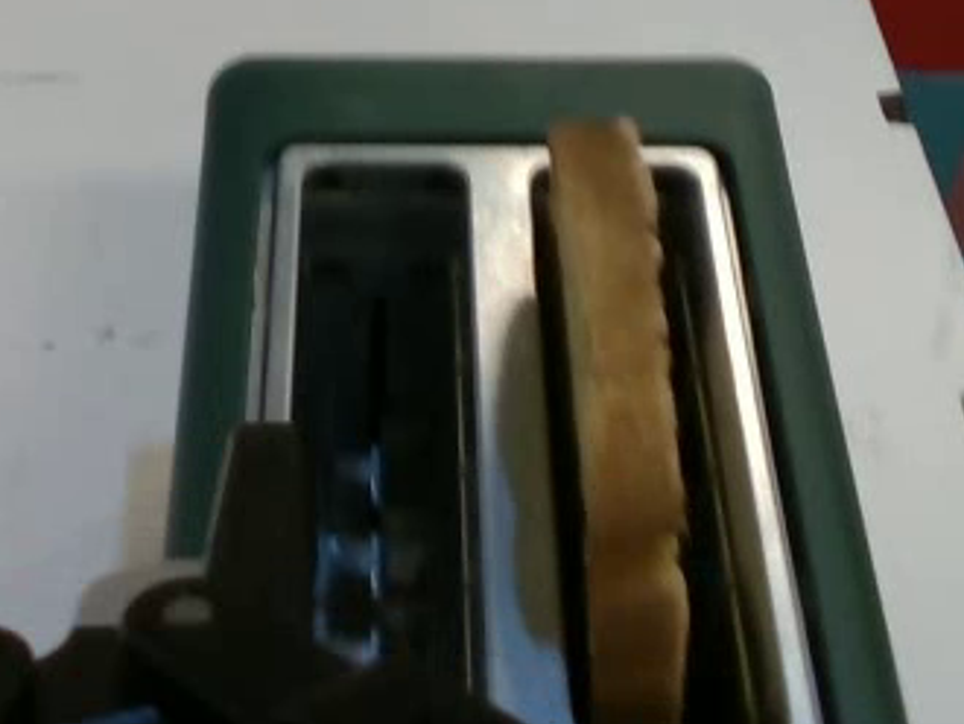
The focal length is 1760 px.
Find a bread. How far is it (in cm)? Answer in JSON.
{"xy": [606, 220], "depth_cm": 29.7}
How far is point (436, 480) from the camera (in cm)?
42.0
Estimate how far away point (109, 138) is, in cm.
61.8
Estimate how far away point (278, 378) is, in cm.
34.7
